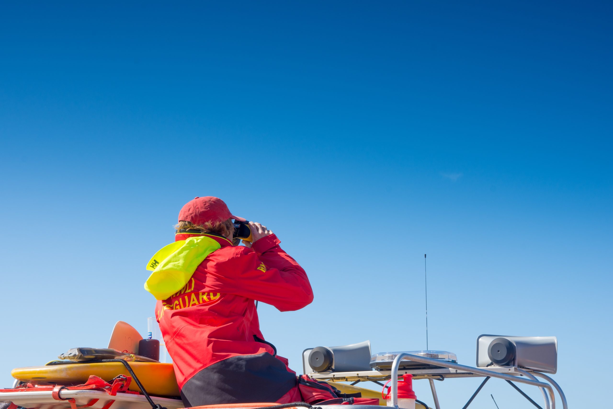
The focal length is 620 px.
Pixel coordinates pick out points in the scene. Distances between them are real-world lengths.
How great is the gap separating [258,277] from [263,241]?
0.66m

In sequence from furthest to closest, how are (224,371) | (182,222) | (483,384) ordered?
(483,384), (182,222), (224,371)

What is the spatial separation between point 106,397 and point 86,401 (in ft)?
0.40

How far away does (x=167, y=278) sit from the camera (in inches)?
165

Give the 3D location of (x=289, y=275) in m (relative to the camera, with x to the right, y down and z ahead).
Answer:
(-0.12, 0.50, 4.37)

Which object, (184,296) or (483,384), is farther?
(483,384)

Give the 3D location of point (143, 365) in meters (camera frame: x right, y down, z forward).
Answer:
(-1.10, 1.09, 4.20)

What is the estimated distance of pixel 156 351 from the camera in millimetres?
5207

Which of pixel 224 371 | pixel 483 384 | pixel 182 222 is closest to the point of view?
pixel 224 371

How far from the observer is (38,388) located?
386 cm

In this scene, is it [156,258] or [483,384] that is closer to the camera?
[156,258]

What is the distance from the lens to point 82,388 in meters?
3.76

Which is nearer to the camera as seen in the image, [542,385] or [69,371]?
[69,371]

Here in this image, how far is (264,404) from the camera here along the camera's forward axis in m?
3.48

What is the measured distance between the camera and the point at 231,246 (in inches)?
171

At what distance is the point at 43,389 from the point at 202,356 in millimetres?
970

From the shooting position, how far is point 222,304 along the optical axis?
4117mm

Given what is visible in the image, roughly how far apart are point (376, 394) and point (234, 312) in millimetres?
2975

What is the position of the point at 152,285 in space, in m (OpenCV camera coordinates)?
(-1.04, 0.54, 4.21)

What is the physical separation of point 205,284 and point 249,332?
450 mm

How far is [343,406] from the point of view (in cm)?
330

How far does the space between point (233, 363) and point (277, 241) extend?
120 centimetres

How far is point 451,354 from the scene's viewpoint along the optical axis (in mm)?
5762
